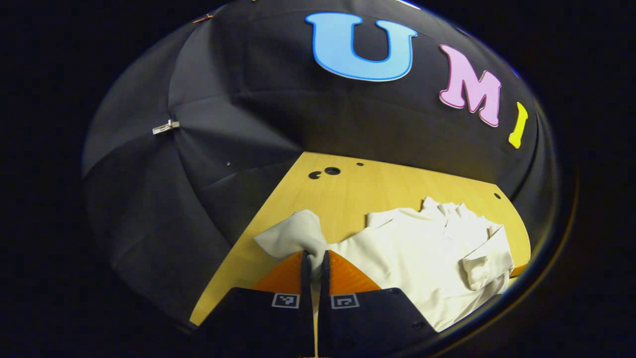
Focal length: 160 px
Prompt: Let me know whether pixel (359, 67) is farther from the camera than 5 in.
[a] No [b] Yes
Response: b

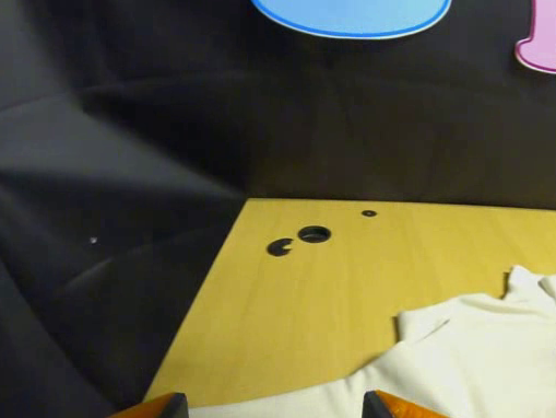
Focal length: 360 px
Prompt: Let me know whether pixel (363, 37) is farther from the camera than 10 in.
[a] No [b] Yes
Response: b

